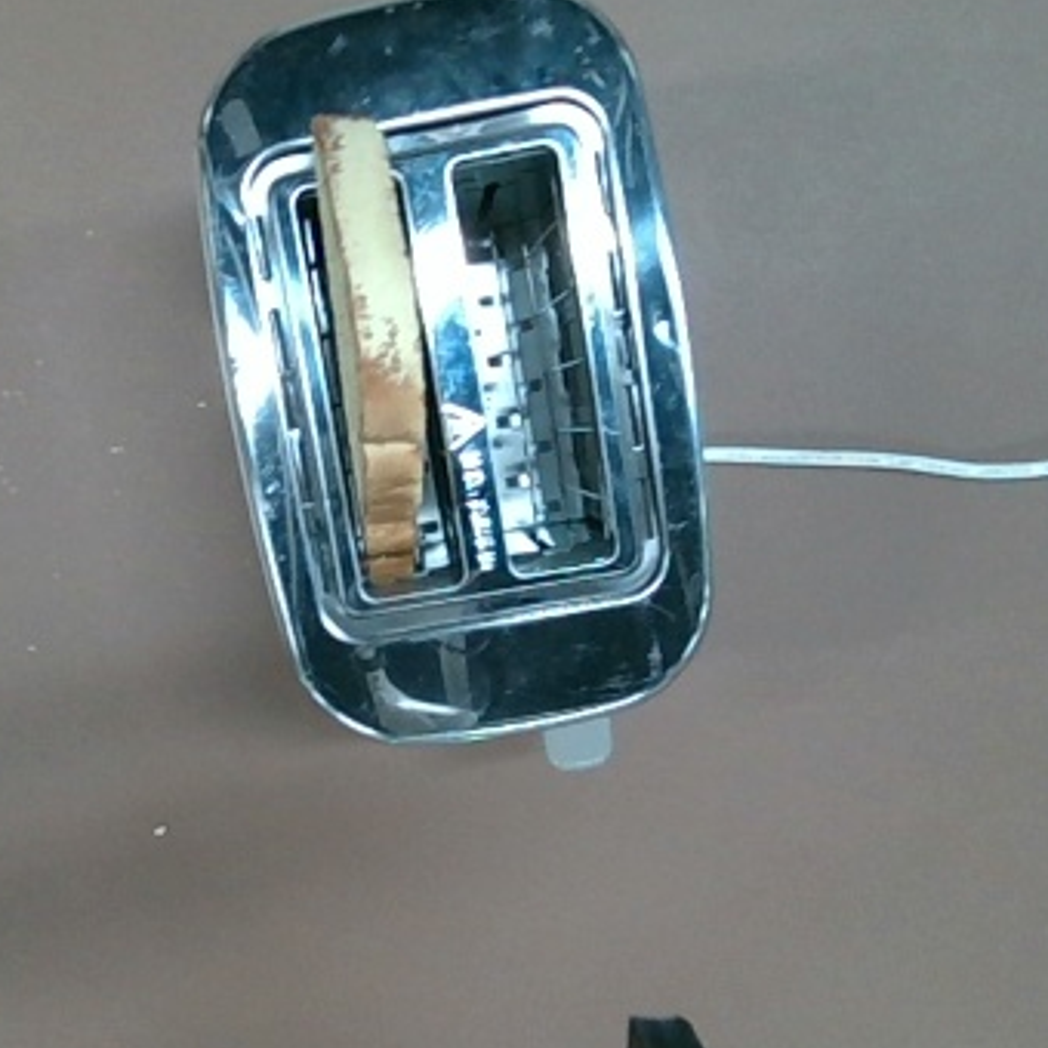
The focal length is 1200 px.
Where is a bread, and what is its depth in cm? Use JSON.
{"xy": [371, 294], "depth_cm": 32.2}
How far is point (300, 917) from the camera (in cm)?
61.8
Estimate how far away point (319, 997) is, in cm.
62.5
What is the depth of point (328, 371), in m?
0.40
